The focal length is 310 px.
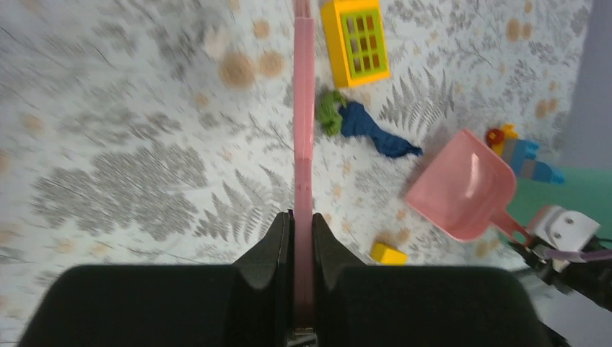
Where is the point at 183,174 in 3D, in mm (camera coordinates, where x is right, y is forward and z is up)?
(-134, 336, 3)

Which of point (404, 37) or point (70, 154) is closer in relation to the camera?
point (70, 154)

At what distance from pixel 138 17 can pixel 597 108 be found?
34.61 inches

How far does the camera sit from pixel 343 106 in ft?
1.302

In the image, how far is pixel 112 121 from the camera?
0.975 feet

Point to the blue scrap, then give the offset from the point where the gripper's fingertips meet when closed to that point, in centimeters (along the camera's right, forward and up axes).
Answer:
(375, 131), offset (9.2, 26.1, 7.8)

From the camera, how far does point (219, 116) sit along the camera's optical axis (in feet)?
1.120

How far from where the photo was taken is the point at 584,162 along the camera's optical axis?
0.686 m

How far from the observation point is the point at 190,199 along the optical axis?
34.3 cm

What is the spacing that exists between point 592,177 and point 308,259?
633 mm

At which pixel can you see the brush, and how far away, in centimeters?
(304, 130), 14.6 centimeters

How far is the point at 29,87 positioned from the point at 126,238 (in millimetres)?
161

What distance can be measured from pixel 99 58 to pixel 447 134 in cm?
47.9

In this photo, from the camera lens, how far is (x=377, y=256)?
1.540 ft

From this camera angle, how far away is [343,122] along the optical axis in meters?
0.402

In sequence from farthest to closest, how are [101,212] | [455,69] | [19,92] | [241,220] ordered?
[455,69]
[241,220]
[101,212]
[19,92]

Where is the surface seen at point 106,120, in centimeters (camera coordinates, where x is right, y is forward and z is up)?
(-19.3, 29.5, 5.4)

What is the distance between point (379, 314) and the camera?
0.031m

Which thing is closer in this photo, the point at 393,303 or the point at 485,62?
the point at 393,303
